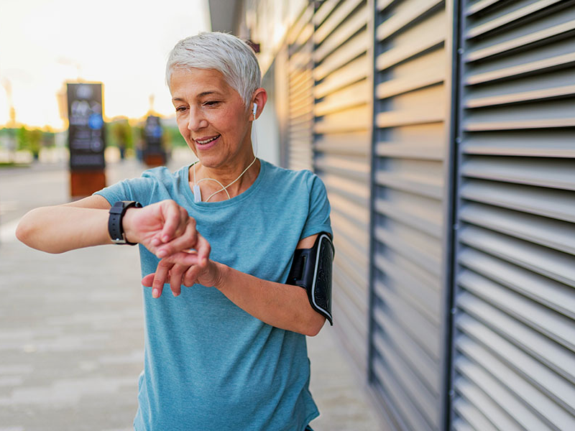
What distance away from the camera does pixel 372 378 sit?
3500 millimetres

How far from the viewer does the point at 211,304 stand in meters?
1.35

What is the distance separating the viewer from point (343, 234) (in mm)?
4244

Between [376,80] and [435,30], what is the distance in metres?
0.82

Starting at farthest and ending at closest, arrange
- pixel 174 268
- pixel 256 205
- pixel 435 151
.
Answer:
pixel 435 151
pixel 256 205
pixel 174 268

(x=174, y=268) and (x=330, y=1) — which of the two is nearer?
(x=174, y=268)

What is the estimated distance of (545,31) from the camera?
1.46 metres

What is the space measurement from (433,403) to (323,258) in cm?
134

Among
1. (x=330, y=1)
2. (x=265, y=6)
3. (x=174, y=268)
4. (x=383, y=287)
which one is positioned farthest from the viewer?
(x=265, y=6)

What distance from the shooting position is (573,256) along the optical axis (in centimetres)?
147

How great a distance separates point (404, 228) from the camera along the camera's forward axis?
9.29 feet

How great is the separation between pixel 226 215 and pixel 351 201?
8.79 feet

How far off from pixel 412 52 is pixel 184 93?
1.48m

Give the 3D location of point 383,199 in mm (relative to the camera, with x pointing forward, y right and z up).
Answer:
(3141, 521, 88)

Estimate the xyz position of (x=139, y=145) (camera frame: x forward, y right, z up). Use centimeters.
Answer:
(4415, -1135, 536)

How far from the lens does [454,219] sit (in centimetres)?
213

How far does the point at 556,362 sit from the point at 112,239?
113 centimetres

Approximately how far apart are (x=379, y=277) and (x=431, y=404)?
0.95 m

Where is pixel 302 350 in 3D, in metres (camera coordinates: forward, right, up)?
(1.50, 0.04, -0.35)

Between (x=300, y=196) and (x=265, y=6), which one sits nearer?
(x=300, y=196)

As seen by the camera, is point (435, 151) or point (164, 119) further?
point (164, 119)

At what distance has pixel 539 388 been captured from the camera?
158 cm

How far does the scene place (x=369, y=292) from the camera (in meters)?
3.35
